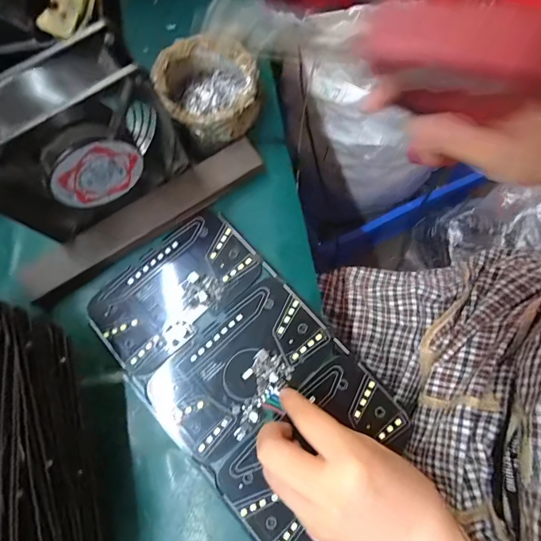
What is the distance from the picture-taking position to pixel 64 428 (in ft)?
0.84

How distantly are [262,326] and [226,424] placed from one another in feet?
0.24

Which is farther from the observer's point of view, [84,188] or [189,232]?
[189,232]

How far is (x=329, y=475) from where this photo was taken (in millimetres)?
186

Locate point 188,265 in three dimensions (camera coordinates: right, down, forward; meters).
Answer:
(-0.065, -0.004, 0.285)

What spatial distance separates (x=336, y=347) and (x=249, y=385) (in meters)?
0.07

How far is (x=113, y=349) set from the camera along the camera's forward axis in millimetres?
271

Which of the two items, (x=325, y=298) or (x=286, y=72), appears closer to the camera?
(x=325, y=298)

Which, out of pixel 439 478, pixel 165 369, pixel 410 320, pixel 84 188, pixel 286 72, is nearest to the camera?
pixel 84 188

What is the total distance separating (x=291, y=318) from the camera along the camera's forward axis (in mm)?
274

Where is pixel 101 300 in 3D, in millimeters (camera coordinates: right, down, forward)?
(-133, 23, 281)

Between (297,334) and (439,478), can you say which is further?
(439,478)

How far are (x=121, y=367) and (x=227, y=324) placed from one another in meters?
0.09

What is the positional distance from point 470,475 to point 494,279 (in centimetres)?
20.0

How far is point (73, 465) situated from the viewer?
25.2 cm

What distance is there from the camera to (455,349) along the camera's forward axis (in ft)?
1.16

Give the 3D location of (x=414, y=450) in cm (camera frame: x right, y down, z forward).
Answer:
(13.4, 16.8, 33.2)

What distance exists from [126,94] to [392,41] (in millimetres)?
143

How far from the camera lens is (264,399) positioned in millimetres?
261

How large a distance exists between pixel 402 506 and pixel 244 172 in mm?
248

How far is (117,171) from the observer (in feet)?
0.81

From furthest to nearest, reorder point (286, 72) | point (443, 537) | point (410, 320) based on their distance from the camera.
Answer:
1. point (286, 72)
2. point (410, 320)
3. point (443, 537)

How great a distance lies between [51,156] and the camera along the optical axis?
0.706ft
